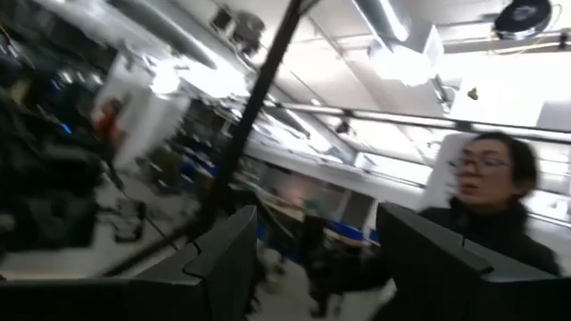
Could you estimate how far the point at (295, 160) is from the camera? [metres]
5.87 m.

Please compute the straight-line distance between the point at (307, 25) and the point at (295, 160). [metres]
3.15 m.

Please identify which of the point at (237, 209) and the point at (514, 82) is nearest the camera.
The point at (237, 209).

